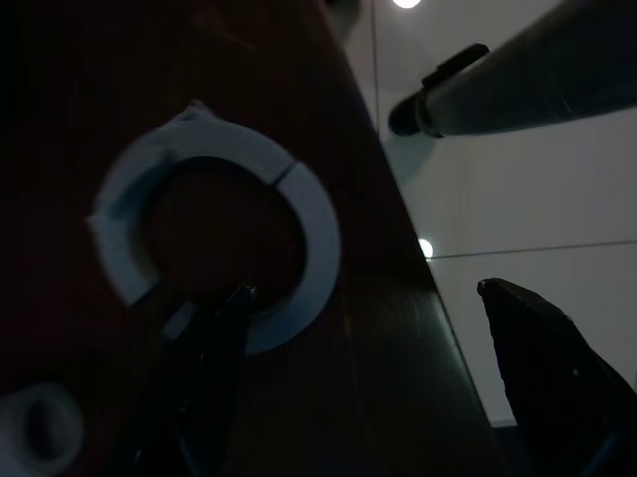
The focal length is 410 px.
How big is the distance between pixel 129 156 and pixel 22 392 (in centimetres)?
8.3

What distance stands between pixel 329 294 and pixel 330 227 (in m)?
0.020

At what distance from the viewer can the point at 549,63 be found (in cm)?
27.6

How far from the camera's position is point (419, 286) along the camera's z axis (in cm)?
12.4

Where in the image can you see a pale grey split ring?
[219, 229]

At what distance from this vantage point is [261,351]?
123 millimetres

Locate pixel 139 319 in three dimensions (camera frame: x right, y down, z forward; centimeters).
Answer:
(-5.5, 2.5, 12.2)

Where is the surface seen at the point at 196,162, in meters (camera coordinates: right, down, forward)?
(-0.035, -0.021, 0.114)

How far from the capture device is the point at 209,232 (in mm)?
119

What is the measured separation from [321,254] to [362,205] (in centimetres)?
1.9

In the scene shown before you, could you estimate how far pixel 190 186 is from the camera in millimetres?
116

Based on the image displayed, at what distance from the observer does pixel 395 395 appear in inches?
5.14

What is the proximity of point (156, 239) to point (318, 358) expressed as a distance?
61 millimetres

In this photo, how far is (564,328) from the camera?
78 mm

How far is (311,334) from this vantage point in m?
0.125
